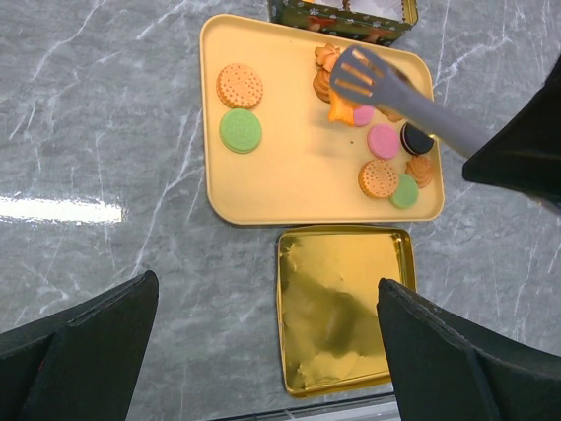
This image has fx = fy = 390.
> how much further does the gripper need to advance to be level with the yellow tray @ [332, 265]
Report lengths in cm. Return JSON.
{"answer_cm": 17.1}
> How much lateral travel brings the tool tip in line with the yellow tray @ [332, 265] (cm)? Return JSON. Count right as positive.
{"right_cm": 6.1}
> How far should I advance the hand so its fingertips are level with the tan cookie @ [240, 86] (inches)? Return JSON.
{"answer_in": 11.4}
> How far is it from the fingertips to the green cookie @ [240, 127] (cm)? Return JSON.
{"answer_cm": 28.0}
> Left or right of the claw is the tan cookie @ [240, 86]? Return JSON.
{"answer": "left"}
